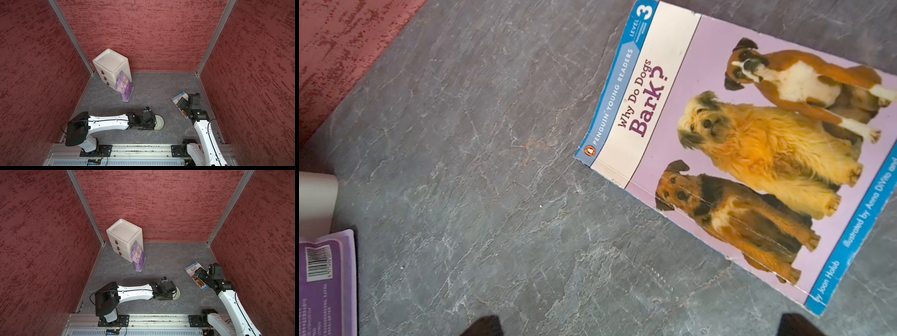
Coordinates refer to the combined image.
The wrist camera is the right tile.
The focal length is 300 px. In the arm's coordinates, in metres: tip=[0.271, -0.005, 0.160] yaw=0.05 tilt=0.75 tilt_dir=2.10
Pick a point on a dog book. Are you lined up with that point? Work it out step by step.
Dog book: pixel (757, 148)
Spot straight below the gripper: (713, 270)
Gap right in the picture ≈ 0.037 m
Gap up in the picture ≈ 0.085 m
Picture right, in the arm's axes = (cos(yaw), sin(yaw)) = (cos(0.05), sin(0.05)) = (0.999, 0.050)
Picture up, in the arm's axes = (-sin(yaw), cos(yaw)) = (-0.050, 0.999)
Move = gap right × picture right + gap up × picture up = 0.037 × (0.999, 0.050) + 0.085 × (-0.050, 0.999) = (0.033, 0.087) m
New position = tip + move = (0.271, -0.005) + (0.033, 0.087) = (0.304, 0.082) m
Length of the move = √(0.033² + 0.087²) = 0.093 m
Lined up (within 0.02 m)? 0.093 ≥ 0.02, so no
